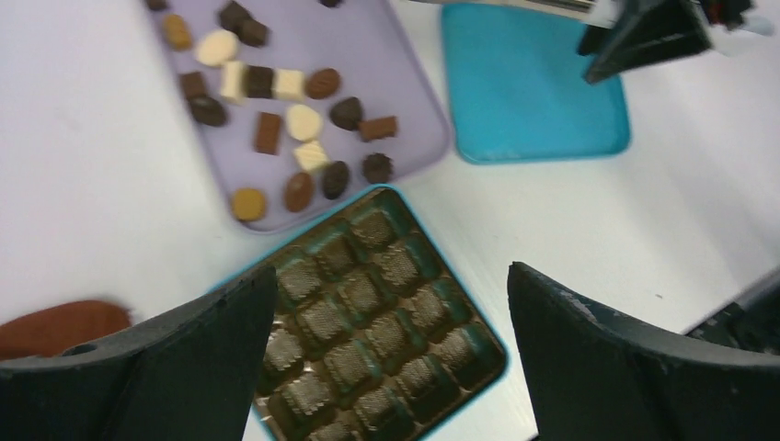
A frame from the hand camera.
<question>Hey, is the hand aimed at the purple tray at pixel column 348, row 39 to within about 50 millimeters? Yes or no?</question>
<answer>no</answer>
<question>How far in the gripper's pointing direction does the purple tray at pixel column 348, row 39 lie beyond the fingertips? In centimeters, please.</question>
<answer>30.9</answer>
